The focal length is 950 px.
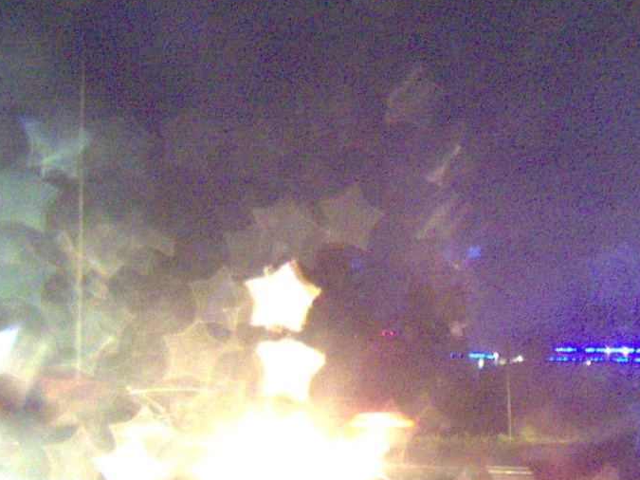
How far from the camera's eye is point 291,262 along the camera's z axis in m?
44.7

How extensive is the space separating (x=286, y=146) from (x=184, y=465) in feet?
19.3

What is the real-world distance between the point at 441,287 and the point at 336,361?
6.98m

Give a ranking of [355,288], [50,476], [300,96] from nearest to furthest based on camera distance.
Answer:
1. [300,96]
2. [50,476]
3. [355,288]

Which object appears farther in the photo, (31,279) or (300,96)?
(31,279)

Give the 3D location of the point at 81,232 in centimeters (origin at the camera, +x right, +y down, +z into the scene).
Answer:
(-504, -12, 2017)

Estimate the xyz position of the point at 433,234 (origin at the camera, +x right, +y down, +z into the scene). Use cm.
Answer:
(504, -20, 4216)

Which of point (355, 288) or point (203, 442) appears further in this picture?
point (355, 288)

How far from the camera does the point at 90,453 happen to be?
839cm

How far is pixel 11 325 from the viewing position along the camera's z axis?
56240 millimetres

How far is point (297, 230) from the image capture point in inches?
1754

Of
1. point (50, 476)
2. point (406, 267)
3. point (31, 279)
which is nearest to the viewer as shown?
point (50, 476)

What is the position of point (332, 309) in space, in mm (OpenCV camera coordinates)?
(543, 3227, 44847)

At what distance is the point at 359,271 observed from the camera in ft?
145

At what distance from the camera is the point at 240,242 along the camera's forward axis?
4799 cm

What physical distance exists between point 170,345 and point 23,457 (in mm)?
40039

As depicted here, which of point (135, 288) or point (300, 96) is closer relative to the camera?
point (300, 96)

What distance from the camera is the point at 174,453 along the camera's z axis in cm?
776

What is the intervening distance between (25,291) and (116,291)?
10.9 meters

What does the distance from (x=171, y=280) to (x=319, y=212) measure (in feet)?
31.4

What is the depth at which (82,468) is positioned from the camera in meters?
8.37

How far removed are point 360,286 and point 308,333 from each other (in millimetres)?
3371

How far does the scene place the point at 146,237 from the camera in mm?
51208
